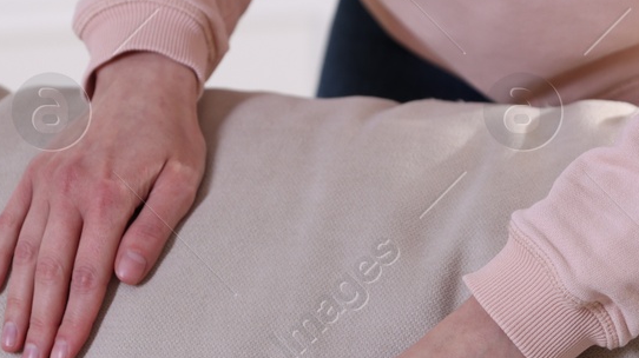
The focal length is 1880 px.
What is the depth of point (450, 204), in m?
1.056
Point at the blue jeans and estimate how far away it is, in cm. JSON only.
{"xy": [422, 78], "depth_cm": 138.9}
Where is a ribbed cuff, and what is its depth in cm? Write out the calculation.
Position in the image: (541, 310)
Edges: (485, 266), (620, 345)
Apparent size = sqrt((620 - 485)^2 + (345 - 266)^2) = 156 px
Real size: about 8.2 cm
Distance from the camera = focal length * real size / apparent size = 1880 * 8.2 / 156 = 98.8 cm
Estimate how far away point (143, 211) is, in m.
1.061
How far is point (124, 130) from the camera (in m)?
1.097
